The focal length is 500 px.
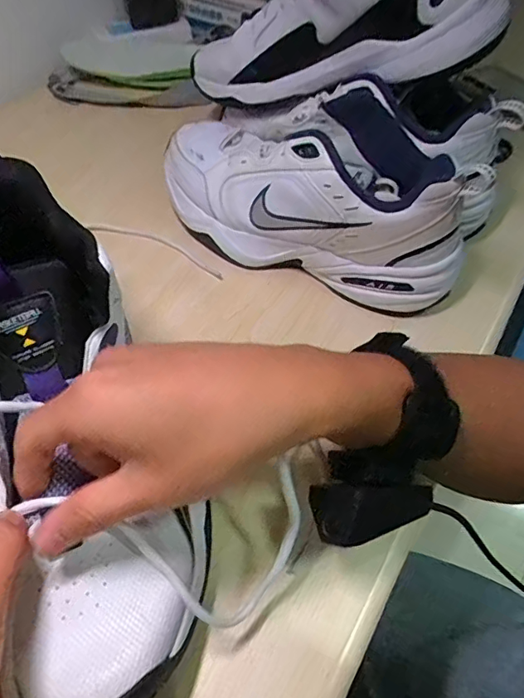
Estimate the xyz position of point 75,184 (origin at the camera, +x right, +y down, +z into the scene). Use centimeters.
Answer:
(-18.9, -16.7, 51.3)

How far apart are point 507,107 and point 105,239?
0.341 metres

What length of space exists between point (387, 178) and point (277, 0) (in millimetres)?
168

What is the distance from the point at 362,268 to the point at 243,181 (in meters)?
0.117

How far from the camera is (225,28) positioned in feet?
2.245

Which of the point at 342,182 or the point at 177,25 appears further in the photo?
the point at 177,25

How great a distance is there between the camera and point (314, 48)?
41.7 cm

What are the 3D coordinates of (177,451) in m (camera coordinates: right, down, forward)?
(-0.034, 0.041, 0.201)

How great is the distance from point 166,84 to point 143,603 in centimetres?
57.0

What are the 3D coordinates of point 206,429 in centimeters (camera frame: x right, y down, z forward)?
(-2.2, 3.2, 20.1)

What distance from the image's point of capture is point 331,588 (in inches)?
11.10

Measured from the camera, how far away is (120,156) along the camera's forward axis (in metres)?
0.524

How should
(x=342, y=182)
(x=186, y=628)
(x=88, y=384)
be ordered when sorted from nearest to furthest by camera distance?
(x=88, y=384) < (x=186, y=628) < (x=342, y=182)

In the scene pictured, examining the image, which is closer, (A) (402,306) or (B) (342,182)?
(B) (342,182)

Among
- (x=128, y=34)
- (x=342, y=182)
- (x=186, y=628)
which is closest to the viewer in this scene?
(x=186, y=628)

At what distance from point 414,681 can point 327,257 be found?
38.5 cm

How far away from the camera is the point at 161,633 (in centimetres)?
22.5

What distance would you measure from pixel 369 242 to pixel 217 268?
0.135 m

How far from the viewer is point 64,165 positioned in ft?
1.727

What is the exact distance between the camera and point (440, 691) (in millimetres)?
441

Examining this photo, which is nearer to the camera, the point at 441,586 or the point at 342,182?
the point at 342,182

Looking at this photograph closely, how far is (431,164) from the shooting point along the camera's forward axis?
36.7 cm

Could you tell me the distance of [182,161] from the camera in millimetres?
443
